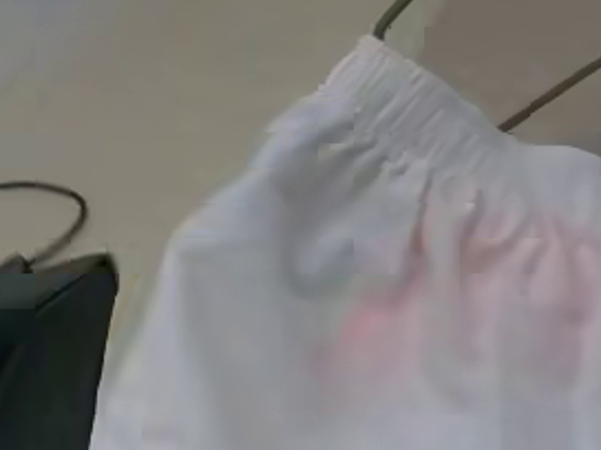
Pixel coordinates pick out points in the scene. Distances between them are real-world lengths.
A straight line from pixel [546, 215] to pixel [591, 124] would be 9.4 centimetres long.
A straight line from pixel [45, 292] to pixel [599, 378] would be 28.8 centimetres long.
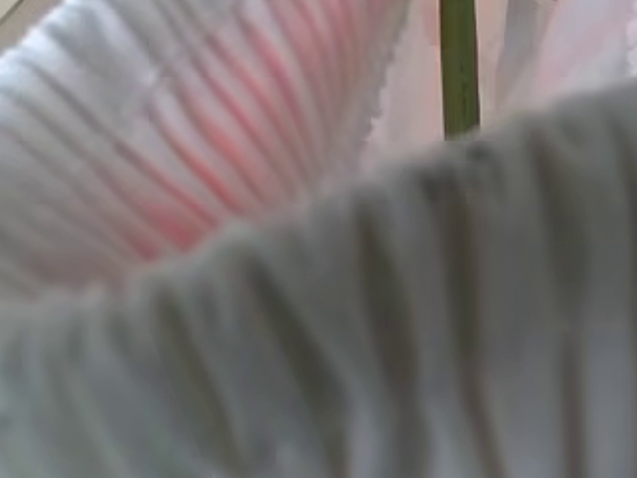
A straight line from pixel [636, 254] to pixel [189, 395] would be 4.2 centimetres long.
A straight line from pixel [143, 409] to pixel [78, 211] would be 5.0 centimetres long.
